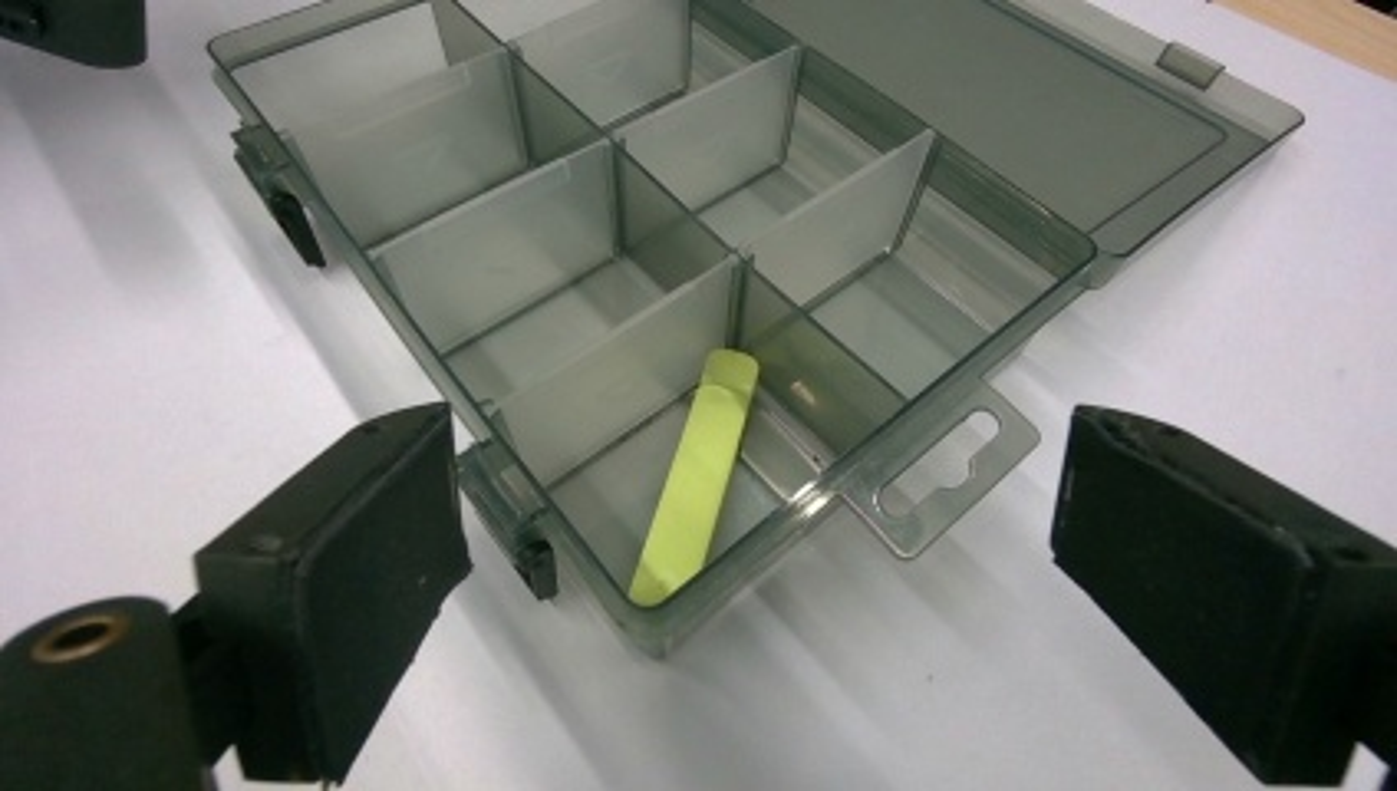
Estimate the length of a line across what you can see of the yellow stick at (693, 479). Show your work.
Actual span ~ 1.3 cm
Edge pixels: (670, 472), (727, 490)
Apparent span = sqrt((727 - 670)**2 + (490 - 472)**2) = 60 px
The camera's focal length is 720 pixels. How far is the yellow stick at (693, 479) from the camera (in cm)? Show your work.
Distance from the camera = focal length * actual span / apparent span = 720 * 1.3 / 60 = 15.6 cm
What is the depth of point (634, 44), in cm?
22.3
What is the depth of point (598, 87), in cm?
22.5
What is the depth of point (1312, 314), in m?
0.204
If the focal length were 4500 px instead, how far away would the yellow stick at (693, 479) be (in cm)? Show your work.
Distance from the camera = focal length * actual span / apparent span = 4500 * 1.3 / 60 = 97.5 cm
